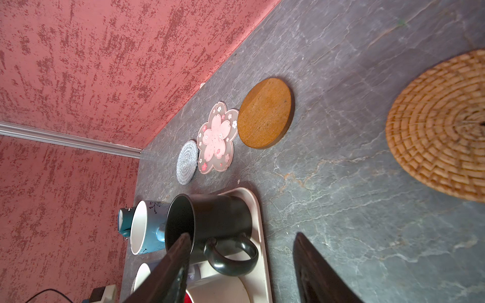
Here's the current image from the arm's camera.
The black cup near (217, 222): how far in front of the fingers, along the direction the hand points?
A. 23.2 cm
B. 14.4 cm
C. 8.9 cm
C.

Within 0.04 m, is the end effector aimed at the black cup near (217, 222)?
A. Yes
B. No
B.

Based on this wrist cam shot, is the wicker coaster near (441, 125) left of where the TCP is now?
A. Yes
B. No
B.

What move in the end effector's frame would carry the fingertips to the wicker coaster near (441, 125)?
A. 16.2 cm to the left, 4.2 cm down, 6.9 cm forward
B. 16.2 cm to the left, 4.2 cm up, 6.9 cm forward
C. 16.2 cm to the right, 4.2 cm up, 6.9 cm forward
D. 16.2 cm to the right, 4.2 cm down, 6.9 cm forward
C.

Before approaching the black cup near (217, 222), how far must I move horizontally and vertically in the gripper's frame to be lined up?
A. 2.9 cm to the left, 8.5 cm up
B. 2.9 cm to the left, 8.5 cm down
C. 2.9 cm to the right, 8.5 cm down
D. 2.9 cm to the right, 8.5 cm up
B.

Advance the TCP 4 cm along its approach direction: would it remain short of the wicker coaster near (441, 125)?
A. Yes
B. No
A.

